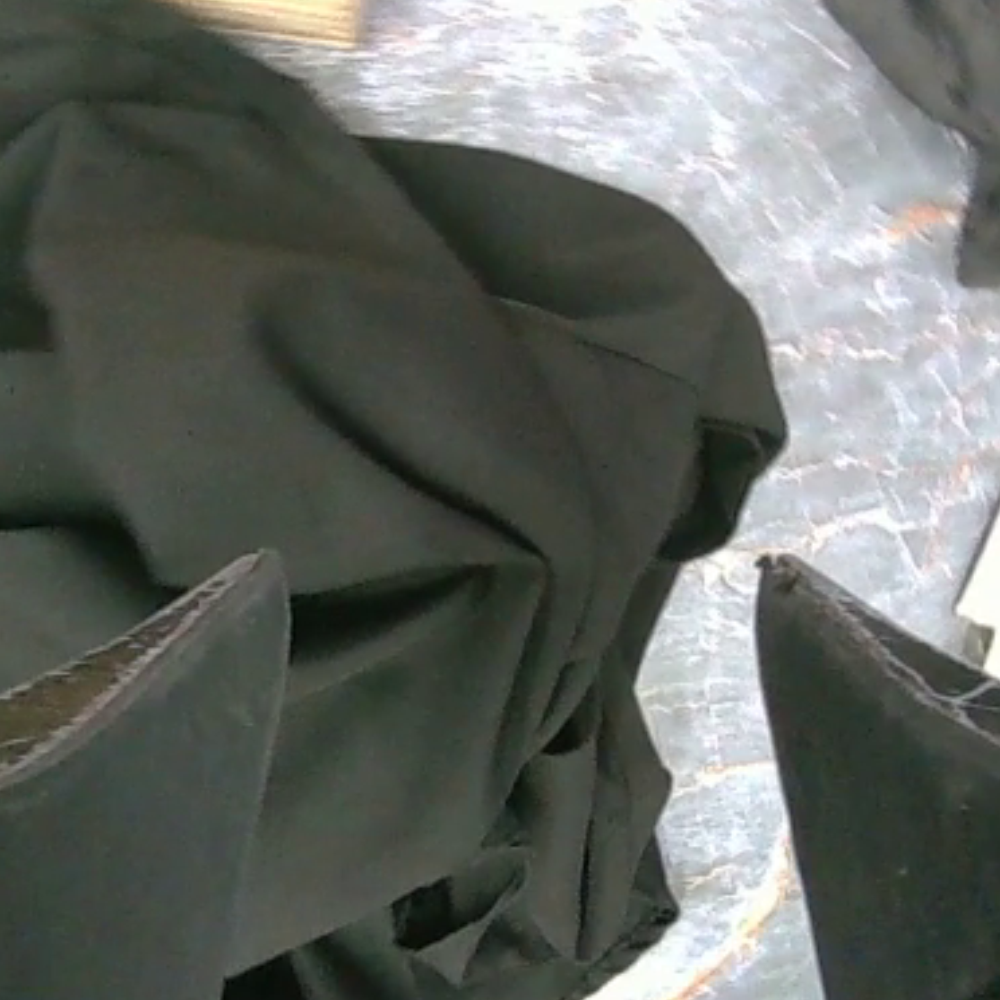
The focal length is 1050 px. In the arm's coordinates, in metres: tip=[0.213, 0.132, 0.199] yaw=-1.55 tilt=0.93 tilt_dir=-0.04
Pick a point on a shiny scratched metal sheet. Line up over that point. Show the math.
Shiny scratched metal sheet: at (595, 12)
Going straight down, the gripper lands at: (489, 566)
Error right in the picture ~ 0.040 m
Error up in the picture ~ 0.178 m
Picture right, in the arm's axes = (cos(yaw), sin(yaw)) = (cos(-1.55), sin(-1.55)) = (0.021, -1.000)
Picture up, in the arm's axes = (-sin(yaw), cos(yaw)) = (1.000, 0.021)
Move = error right * picture right + error up * picture up = 0.040 * (0.021, -1.000) + 0.178 * (1.000, 0.021) = (0.179, -0.036) m
Goal = tip + move = (0.213, 0.132) + (0.179, -0.036) = (0.392, 0.096) m
Distance to move = sqrt(0.179**2 + (-0.036)**2) = 0.183 m
Already lined up (within 0.02 m)? 0.183 >= 0.02, so no
